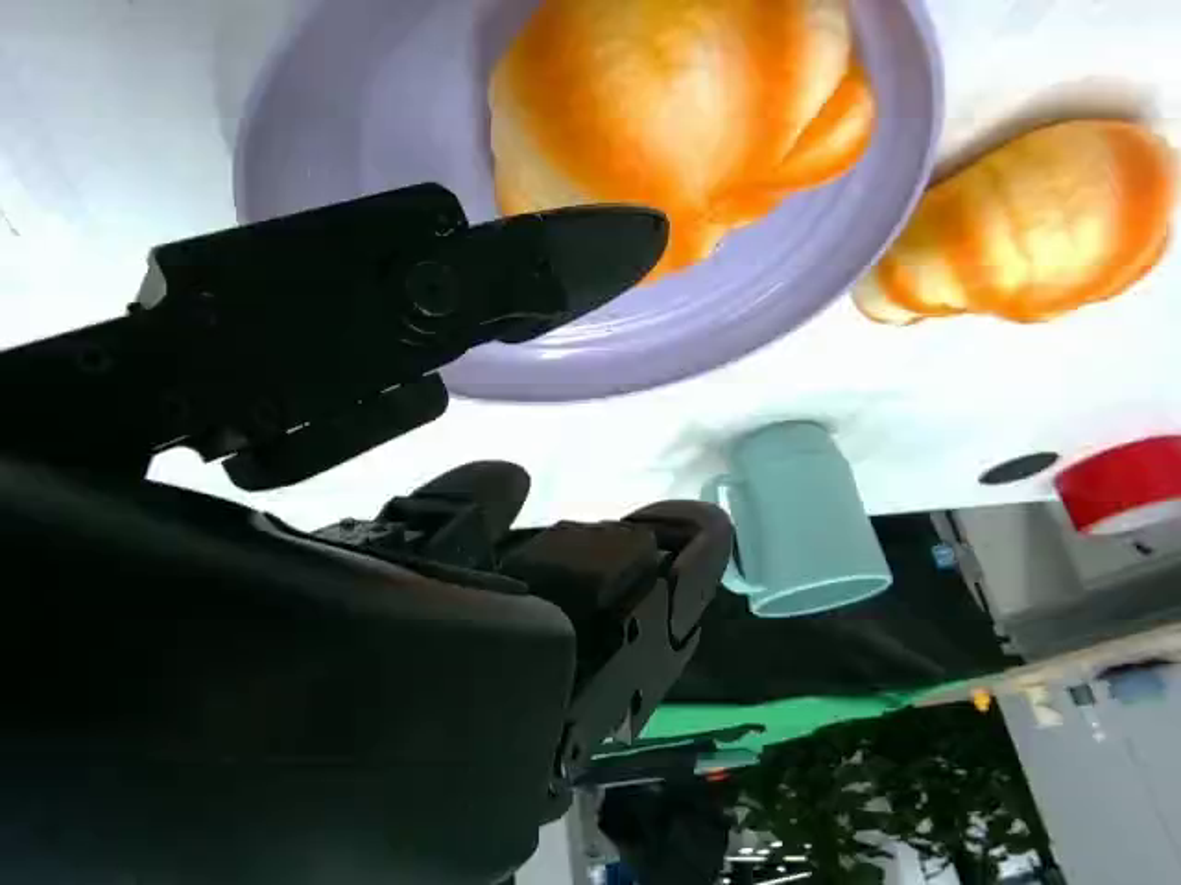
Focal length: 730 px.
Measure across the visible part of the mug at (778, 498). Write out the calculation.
Physical size ≈ 11.3 cm
Endpoints: (754, 431), (819, 611)
Apparent size = √((819 − 754)² + (611 − 431)²) = 191 px
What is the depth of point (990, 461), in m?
0.522
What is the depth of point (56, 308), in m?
0.234
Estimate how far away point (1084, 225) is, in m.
0.226
